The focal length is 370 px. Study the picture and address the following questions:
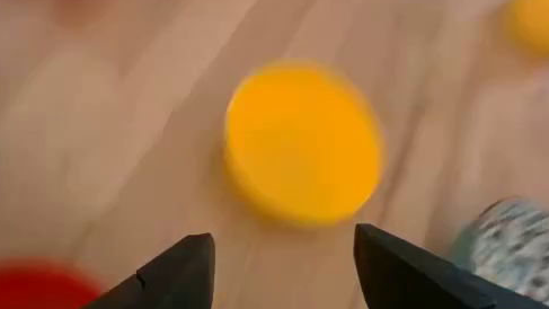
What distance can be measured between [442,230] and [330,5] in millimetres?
237

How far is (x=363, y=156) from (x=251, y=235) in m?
0.098

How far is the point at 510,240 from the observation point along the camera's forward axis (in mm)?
281

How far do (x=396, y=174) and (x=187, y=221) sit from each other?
18.6cm

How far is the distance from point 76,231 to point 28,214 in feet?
0.097

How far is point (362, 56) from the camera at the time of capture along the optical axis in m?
0.363

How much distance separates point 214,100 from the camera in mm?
284

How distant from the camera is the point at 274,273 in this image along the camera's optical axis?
0.255 meters

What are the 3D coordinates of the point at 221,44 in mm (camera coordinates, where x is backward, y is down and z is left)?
(-306, -91, 45)

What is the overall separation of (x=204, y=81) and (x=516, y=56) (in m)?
0.389

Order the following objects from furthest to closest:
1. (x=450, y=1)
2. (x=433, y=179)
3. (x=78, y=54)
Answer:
(x=450, y=1) → (x=433, y=179) → (x=78, y=54)

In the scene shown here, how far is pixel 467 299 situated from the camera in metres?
0.063

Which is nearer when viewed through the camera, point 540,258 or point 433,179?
point 540,258

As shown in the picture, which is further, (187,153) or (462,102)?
(462,102)

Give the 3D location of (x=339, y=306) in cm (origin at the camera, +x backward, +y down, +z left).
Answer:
(-26.4, 11.1, -4.7)

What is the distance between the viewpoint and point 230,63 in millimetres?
303

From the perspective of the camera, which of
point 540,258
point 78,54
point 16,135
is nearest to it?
point 16,135

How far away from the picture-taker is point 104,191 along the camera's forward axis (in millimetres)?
231

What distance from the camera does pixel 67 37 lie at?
0.258 metres

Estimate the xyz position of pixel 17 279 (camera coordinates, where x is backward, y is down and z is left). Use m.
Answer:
(-0.190, 0.070, 0.144)

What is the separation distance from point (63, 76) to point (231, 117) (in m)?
0.124

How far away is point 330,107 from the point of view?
274 mm

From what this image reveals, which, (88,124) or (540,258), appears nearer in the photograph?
(88,124)
